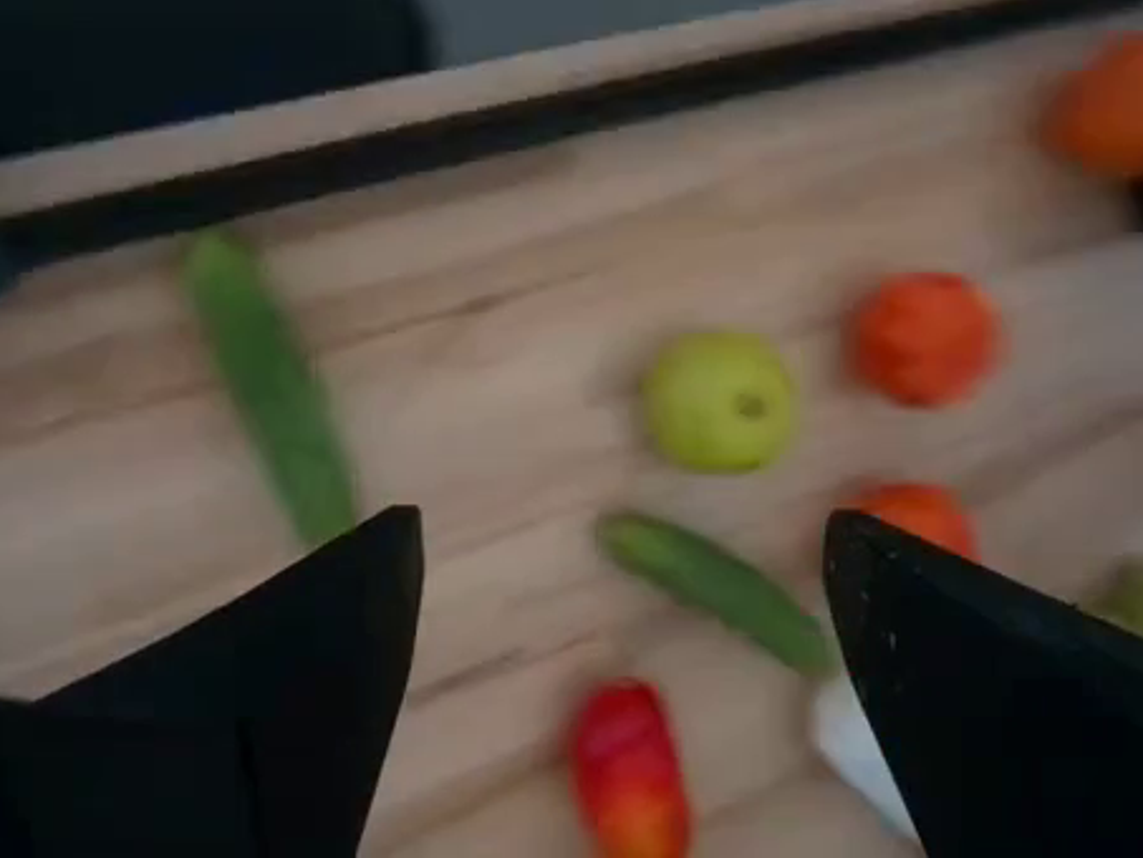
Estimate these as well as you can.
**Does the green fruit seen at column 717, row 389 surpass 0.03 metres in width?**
yep

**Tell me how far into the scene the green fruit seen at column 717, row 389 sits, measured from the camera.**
about 14.5 inches

